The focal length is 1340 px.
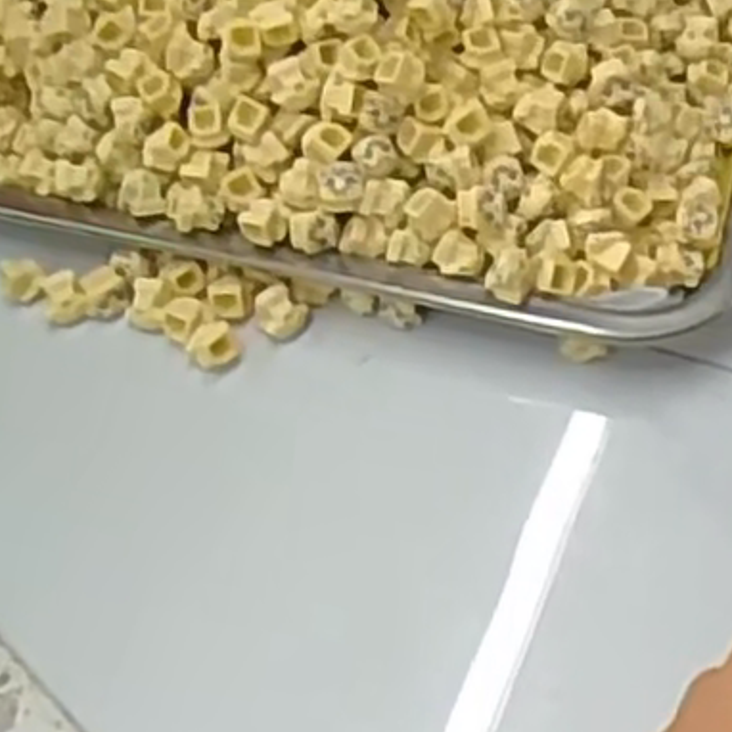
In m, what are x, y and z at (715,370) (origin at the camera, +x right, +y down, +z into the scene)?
(0.107, 0.001, 0.411)

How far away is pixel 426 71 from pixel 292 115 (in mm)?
47

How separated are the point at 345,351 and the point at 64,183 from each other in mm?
112

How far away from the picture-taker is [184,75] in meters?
0.442

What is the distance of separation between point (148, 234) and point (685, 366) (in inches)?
7.08

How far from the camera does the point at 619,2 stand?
17.78 inches

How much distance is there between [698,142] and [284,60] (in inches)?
5.59

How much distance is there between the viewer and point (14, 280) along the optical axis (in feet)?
1.504

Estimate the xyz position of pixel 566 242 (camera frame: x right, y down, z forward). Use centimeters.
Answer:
(6.3, -3.9, 41.9)

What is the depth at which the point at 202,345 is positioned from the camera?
43.1cm

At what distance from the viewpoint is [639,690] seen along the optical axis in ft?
1.165

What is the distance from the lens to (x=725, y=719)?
0.235m

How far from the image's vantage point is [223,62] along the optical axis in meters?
0.432

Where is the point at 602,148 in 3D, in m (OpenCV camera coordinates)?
(0.076, -0.070, 0.426)

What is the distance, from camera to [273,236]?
1.414 feet

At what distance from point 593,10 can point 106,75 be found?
16.6 centimetres

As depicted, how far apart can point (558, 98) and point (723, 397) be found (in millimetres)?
106

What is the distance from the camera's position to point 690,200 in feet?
1.397
